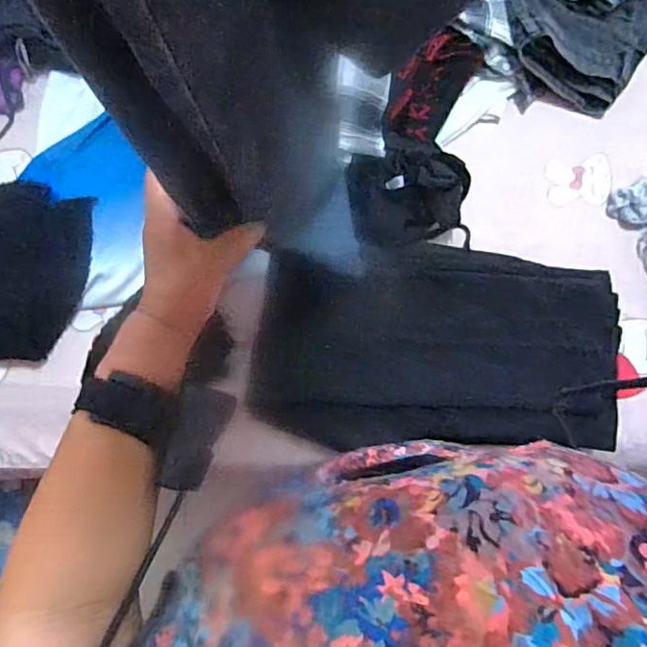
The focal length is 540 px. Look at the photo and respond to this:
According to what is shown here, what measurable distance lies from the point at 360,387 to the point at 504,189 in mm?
364

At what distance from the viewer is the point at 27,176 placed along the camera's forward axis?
30.29 inches

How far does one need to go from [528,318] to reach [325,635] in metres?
0.645

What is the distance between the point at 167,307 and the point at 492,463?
0.754ft

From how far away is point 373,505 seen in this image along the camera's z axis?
27.7 centimetres

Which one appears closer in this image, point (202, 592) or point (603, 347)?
point (202, 592)

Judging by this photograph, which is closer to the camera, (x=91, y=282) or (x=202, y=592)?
(x=202, y=592)

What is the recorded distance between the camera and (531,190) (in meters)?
0.821

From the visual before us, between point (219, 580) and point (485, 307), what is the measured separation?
61.4 cm

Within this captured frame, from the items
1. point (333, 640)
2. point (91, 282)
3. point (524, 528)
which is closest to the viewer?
point (333, 640)

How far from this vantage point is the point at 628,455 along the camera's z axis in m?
0.794

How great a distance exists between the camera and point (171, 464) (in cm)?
36.9

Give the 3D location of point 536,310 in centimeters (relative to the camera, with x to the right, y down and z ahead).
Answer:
(29.4, -2.1, 77.5)

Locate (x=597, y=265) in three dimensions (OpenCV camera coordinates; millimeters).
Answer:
(392, -86, 808)

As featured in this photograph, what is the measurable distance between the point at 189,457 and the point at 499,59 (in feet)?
2.327

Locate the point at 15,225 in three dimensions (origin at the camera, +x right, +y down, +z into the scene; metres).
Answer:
(-0.450, -0.144, 0.757)

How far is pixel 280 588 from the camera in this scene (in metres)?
0.232

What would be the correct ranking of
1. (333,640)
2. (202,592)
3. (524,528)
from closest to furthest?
(333,640), (524,528), (202,592)

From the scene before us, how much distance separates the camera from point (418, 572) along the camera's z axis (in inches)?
9.41

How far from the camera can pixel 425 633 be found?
0.715 ft

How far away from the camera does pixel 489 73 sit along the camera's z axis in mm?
790

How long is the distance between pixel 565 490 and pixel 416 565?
0.076 m
